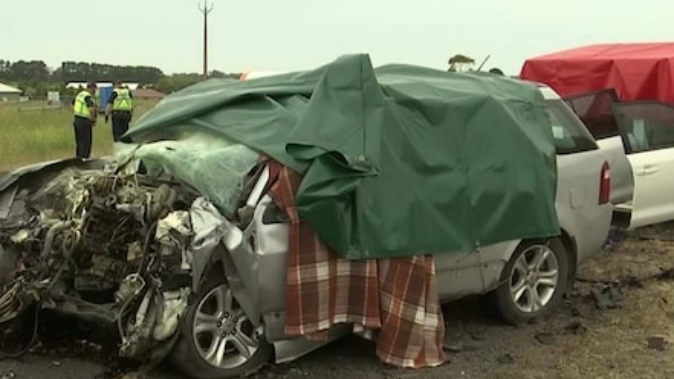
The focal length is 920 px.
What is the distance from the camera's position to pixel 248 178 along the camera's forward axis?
5.33 metres

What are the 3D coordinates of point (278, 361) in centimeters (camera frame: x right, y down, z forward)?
(-34, 101, 539)

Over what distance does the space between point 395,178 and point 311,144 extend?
1.93 feet

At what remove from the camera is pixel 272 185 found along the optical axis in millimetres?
5277

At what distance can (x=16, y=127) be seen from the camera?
28.6 meters

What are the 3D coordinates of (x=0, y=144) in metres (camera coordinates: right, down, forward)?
(-8.37, -1.12, 22.84)

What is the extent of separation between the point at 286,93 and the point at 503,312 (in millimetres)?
2158

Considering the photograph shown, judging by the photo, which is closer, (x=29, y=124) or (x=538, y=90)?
(x=538, y=90)

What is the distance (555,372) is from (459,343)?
74cm

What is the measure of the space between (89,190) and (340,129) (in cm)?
157

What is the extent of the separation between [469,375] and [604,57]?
7.84 metres

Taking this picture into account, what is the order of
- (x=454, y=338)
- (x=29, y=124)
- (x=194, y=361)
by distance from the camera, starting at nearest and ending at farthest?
(x=194, y=361)
(x=454, y=338)
(x=29, y=124)

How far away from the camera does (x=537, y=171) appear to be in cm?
631

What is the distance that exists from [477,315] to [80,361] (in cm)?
287

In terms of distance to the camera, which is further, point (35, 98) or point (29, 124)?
point (35, 98)

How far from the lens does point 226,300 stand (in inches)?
204

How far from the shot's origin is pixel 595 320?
22.3 feet

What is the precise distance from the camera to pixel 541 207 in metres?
6.28

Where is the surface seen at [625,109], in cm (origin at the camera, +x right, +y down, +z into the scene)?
(314, -87, 998)

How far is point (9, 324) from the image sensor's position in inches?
222

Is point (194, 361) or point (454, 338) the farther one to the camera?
point (454, 338)

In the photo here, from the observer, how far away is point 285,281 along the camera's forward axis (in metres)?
5.21

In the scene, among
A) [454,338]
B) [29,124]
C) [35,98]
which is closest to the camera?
[454,338]
